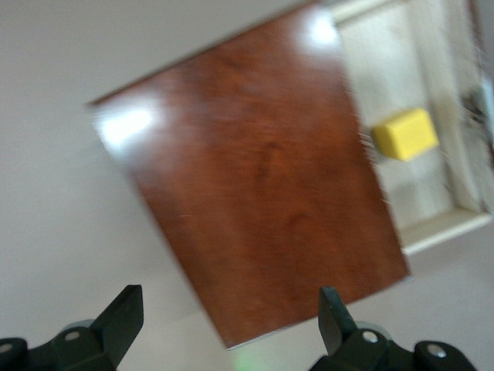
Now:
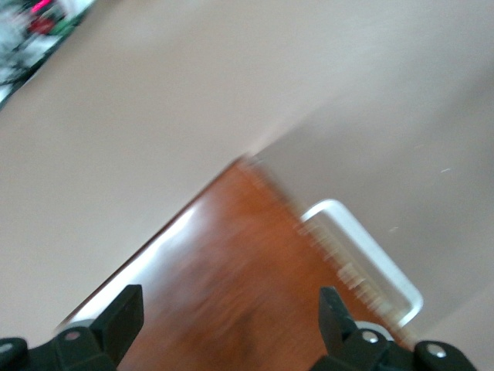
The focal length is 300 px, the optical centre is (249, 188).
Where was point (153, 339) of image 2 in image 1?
[181, 142]
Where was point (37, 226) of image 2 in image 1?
[39, 34]
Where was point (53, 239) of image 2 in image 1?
[56, 54]
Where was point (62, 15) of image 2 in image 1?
out of view
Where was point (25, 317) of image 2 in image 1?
[3, 127]
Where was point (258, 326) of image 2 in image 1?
[278, 157]
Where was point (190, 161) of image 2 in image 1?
[225, 23]
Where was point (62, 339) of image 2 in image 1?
on the gripper
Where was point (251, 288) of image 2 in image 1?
[284, 121]
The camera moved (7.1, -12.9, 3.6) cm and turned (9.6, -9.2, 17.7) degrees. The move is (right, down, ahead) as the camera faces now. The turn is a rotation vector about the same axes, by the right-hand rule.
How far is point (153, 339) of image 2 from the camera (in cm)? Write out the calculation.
Match in image 1: (181, 142)
Lens distortion: small
With the camera's turn undone = (181, 142) rotated by (-9.6, 9.2, -17.7) degrees = (227, 207)
Parallax in y = 207 − 339 = -132 px
Pixels from centre = 207 − 188 = 19 px
Depth = (focal length × move down − pixels from centre × move ahead) / parallax = (300 × (-12.9) − 19 × 3.6) / (-132) = (-3870 − 68.4) / (-132) = -3938.4 / (-132) = 29.8 cm
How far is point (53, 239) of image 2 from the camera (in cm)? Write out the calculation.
Match in image 1: (56, 54)
Lens distortion: small
With the camera's turn undone = (56, 54) rotated by (-9.6, 9.2, -17.7) degrees = (104, 167)
Parallax in y = 167 − 239 = -72 px
Pixels from centre = 167 − 188 = -21 px
Depth = (focal length × move down − pixels from centre × move ahead) / parallax = (300 × (-12.9) − (-21) × 3.6) / (-72) = (-3870 − (-75.6)) / (-72) = -3794.4 / (-72) = 52.7 cm
